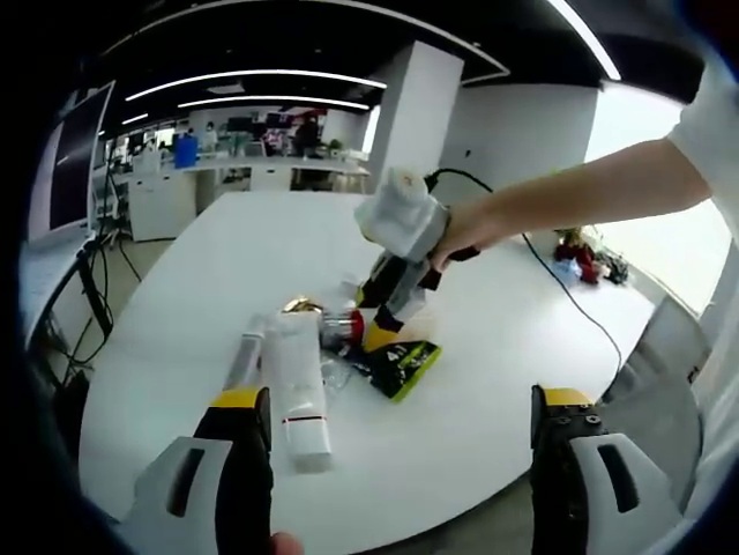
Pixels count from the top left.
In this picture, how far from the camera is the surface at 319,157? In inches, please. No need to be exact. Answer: Around 124 inches
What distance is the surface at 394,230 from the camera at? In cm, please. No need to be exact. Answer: Around 21 centimetres
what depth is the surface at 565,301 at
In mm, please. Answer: Around 579 millimetres
